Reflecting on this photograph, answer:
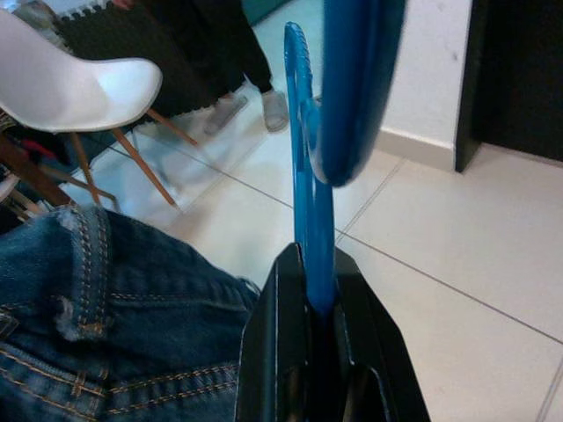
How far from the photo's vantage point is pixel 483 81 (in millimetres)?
838

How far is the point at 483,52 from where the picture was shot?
0.774 metres

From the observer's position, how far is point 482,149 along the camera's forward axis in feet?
3.278

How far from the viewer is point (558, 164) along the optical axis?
89.6 centimetres

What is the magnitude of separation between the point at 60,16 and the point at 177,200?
2.671 feet

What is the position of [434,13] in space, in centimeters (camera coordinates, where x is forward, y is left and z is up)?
(76.8, -33.2, 41.9)

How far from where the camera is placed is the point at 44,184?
90.3cm

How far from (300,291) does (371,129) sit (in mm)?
36

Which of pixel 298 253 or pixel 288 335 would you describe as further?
pixel 298 253

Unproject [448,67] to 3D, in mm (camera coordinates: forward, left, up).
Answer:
(823, -388, 324)

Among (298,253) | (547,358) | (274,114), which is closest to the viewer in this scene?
(298,253)

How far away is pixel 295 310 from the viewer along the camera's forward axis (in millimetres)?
70

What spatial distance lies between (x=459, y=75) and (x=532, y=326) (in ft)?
1.862

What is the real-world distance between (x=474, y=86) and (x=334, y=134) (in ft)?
3.002

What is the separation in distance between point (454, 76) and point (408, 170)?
286 millimetres

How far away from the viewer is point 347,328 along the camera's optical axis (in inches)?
2.64

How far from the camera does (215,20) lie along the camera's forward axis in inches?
45.07

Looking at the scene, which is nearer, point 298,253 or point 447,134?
point 298,253

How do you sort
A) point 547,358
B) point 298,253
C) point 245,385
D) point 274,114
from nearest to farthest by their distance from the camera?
point 245,385 → point 298,253 → point 547,358 → point 274,114

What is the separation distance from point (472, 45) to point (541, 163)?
38.3 centimetres

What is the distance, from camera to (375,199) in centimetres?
100.3

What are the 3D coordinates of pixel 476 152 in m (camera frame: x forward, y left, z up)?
(0.998, -0.550, 0.153)

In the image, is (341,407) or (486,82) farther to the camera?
(486,82)
